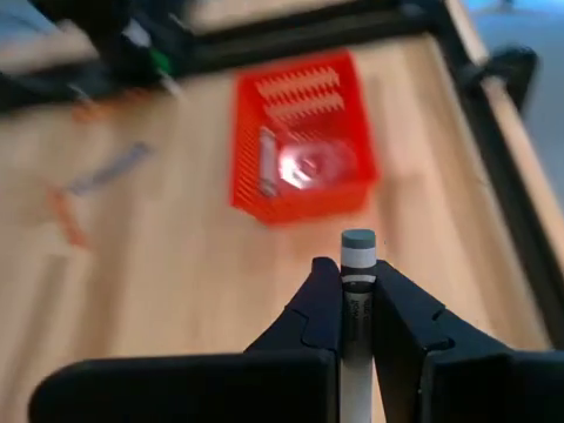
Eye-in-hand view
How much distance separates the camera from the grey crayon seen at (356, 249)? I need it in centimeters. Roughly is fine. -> About 9 cm.
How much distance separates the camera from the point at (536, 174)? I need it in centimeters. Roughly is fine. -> About 28 cm.
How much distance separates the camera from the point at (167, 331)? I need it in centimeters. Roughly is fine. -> About 31 cm.
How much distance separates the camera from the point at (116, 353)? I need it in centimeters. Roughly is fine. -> About 31 cm.
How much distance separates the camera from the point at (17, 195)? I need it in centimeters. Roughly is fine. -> About 44 cm.
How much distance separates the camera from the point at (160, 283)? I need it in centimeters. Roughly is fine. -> About 34 cm.
